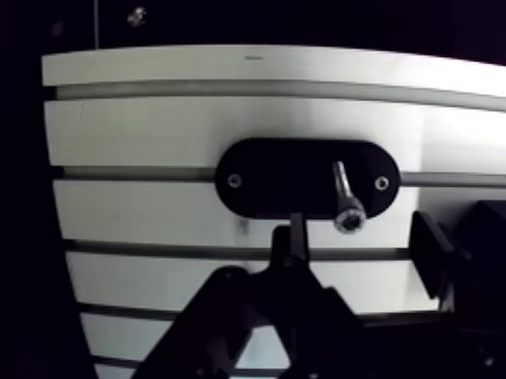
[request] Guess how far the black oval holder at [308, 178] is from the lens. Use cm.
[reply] 22.7
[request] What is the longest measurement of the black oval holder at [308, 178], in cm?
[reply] 10.4
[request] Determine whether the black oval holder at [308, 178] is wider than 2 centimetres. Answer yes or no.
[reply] Yes
